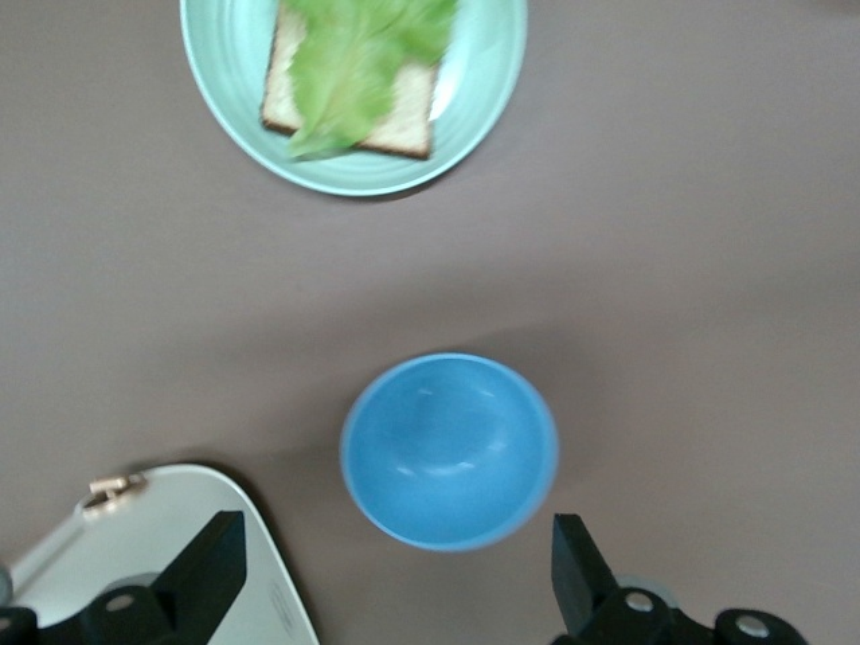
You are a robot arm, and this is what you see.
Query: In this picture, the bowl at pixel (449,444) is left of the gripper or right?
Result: right
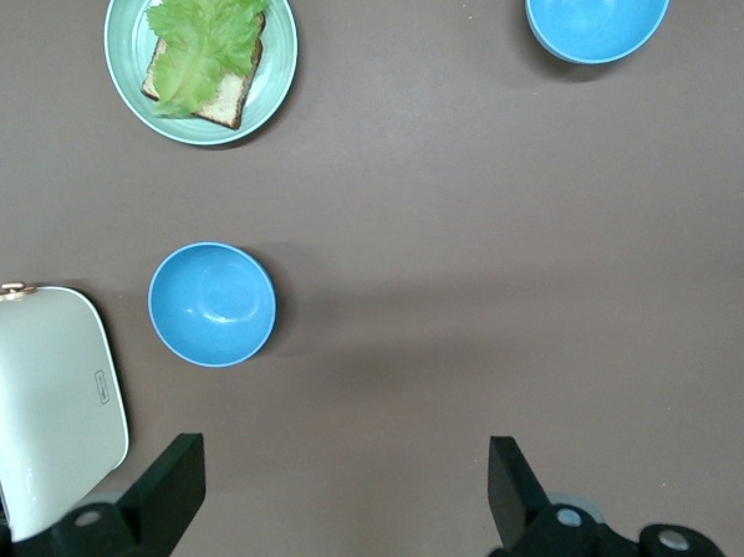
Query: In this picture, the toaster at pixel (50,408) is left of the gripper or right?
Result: left
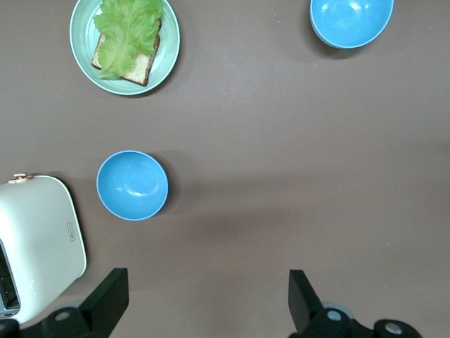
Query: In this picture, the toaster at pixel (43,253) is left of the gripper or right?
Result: left
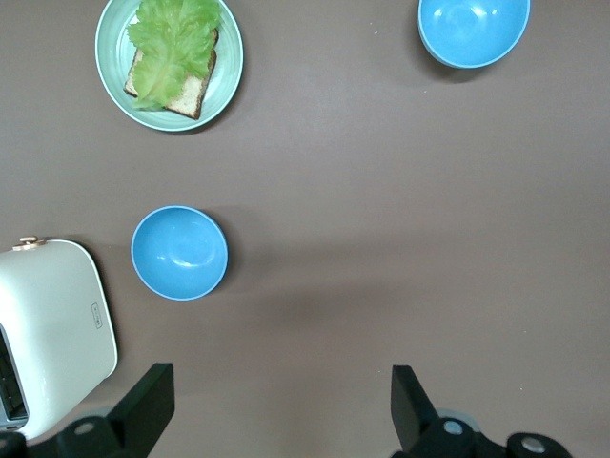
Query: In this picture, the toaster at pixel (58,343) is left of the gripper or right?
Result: left
